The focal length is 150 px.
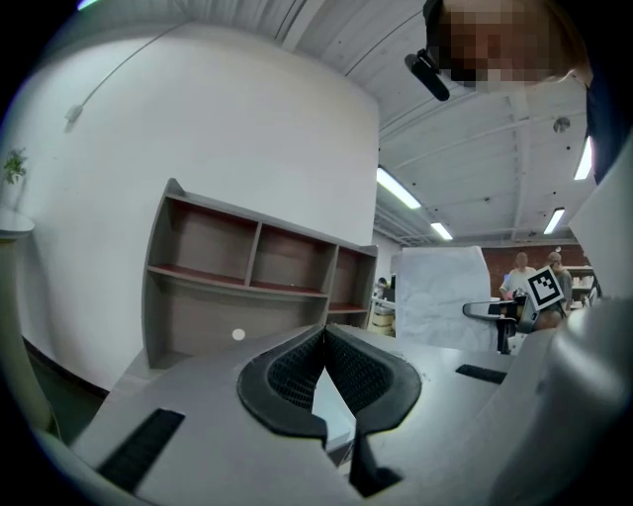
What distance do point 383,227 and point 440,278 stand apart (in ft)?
14.32

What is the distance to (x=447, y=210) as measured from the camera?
103.88 inches

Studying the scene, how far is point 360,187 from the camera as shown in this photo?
2.795 feet

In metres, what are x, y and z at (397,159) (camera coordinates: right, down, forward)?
(1.127, -1.354, 1.812)

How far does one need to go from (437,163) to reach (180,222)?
2755 millimetres

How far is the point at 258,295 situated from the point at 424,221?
4.26 metres

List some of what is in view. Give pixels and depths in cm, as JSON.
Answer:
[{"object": "sheet", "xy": [439, 295], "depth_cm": 25.6}]

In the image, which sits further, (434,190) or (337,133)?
(434,190)

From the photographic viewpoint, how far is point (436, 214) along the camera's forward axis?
117.58 inches

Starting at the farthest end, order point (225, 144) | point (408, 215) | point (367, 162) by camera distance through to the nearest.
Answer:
1. point (408, 215)
2. point (367, 162)
3. point (225, 144)

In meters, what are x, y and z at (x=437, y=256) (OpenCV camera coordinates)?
(0.261, 0.008, 0.279)

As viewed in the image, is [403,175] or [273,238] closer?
[273,238]

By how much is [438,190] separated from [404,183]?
67.9 centimetres

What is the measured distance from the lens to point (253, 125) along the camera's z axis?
53.0 centimetres

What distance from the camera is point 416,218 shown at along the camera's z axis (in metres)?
3.38

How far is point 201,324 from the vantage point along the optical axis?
17.25 inches

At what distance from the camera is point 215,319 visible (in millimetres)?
466

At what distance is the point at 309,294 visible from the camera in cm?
53.2
